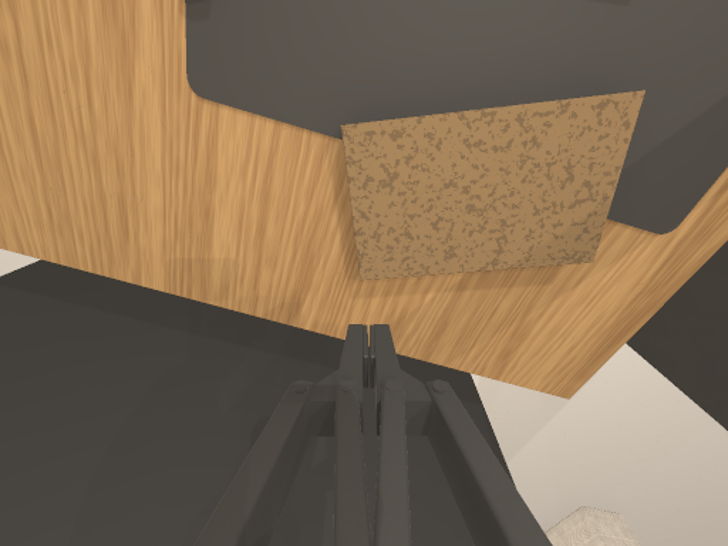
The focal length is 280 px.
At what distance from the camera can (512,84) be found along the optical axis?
0.182m

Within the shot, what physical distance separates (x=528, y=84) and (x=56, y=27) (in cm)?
29.8

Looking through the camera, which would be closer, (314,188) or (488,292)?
(314,188)

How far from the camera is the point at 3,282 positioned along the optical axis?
388 millimetres

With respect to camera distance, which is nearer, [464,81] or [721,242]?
[464,81]

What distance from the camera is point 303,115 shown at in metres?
0.193

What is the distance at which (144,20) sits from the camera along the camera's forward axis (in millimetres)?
173

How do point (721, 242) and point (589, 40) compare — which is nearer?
point (589, 40)

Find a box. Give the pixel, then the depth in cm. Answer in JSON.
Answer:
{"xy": [486, 185], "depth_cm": 19.0}

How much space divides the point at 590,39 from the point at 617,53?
20 millimetres

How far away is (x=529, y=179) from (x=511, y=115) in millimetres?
43

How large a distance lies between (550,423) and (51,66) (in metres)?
1.844

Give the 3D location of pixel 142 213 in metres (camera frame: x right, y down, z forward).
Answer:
(-0.180, -0.048, 0.230)

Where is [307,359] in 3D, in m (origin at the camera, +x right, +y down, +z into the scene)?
(-0.088, 0.134, 0.442)

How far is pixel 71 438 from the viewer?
0.881 ft

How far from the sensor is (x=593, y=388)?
1260mm

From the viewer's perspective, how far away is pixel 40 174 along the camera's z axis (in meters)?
0.217

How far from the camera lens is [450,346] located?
28.8 cm
